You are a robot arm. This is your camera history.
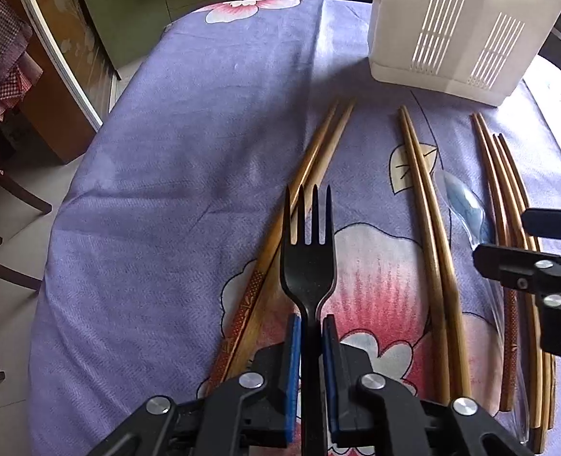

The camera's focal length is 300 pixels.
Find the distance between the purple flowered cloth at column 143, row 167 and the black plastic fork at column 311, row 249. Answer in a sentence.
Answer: The black plastic fork at column 311, row 249 lies at a distance from the purple flowered cloth at column 143, row 167 of about 13.7 centimeters.
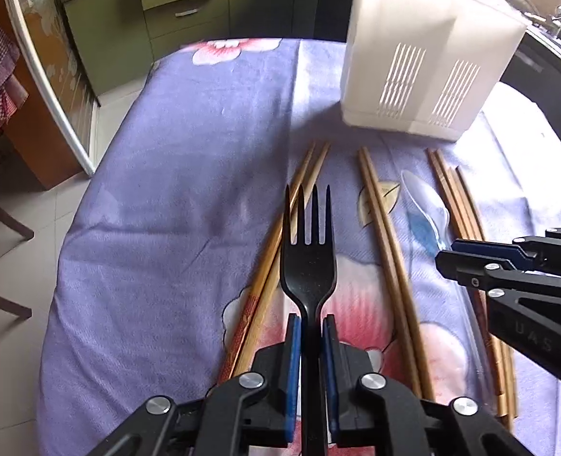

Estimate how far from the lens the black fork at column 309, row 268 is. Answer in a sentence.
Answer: The black fork at column 309, row 268 appears at a camera distance of 13.5 centimeters.
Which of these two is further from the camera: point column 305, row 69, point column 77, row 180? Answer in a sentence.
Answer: As for point column 305, row 69 and point column 77, row 180, the farther away is point column 77, row 180.
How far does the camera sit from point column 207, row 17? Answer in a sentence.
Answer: Point column 207, row 17 lies at roughly 134.2 centimeters from the camera.
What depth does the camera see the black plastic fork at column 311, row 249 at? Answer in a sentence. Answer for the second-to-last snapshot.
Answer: The z-distance from the camera to the black plastic fork at column 311, row 249 is 14.0 centimeters.
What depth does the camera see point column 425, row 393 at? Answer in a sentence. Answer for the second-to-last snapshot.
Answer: The z-distance from the camera to point column 425, row 393 is 12.1 centimeters.
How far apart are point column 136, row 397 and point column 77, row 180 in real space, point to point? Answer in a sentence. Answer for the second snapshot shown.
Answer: Between point column 136, row 397 and point column 77, row 180, the distance is 141.6 centimeters.
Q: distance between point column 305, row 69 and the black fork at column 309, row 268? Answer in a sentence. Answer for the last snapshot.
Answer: The estimated distance from the black fork at column 309, row 268 to point column 305, row 69 is 28.9 centimeters.
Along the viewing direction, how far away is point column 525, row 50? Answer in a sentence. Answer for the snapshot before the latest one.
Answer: Point column 525, row 50 appears at a camera distance of 14.2 centimeters.
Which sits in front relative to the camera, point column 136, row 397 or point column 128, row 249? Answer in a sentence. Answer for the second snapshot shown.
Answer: In the depth comparison of point column 136, row 397 and point column 128, row 249, the closer one is point column 136, row 397.
